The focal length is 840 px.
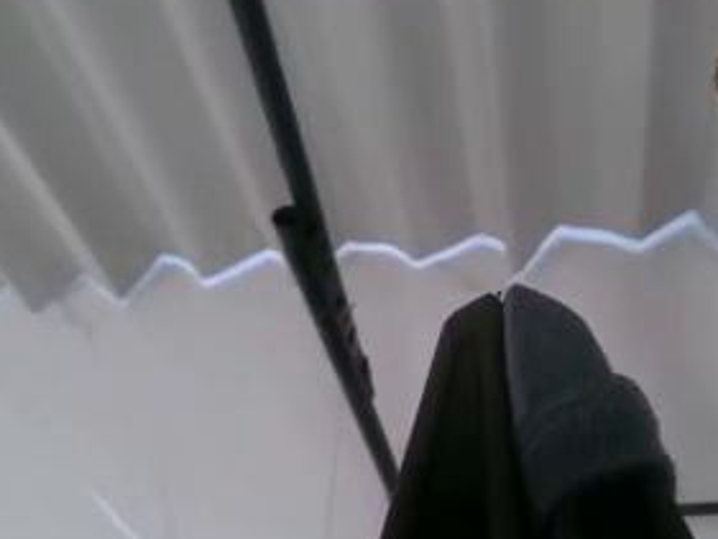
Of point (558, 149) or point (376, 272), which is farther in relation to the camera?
point (376, 272)

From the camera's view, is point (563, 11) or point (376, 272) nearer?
point (563, 11)

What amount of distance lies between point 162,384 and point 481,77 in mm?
779

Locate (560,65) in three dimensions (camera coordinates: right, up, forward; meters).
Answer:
(0.316, 0.314, 1.293)

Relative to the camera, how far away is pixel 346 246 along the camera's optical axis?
1.649m

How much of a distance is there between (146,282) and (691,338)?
1.049m

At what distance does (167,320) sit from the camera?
1.634 m

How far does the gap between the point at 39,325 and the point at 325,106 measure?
741mm

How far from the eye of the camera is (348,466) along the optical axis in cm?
135.0

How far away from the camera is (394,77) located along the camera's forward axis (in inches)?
52.47

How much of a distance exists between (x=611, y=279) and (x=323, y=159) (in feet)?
1.852

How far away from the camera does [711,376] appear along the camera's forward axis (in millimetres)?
1324

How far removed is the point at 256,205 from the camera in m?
1.566

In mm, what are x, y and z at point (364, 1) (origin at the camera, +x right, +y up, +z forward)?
(12, 383, 1238)

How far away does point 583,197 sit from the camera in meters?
1.496

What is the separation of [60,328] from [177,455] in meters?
0.415

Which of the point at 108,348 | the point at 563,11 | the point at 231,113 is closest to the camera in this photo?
the point at 563,11

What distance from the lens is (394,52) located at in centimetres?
129.9

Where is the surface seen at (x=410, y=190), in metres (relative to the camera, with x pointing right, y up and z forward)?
(0.096, 0.137, 1.497)

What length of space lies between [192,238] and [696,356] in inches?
37.16

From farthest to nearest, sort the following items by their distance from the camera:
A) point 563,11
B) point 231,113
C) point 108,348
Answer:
1. point 108,348
2. point 231,113
3. point 563,11

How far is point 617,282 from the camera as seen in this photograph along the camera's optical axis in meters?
1.486
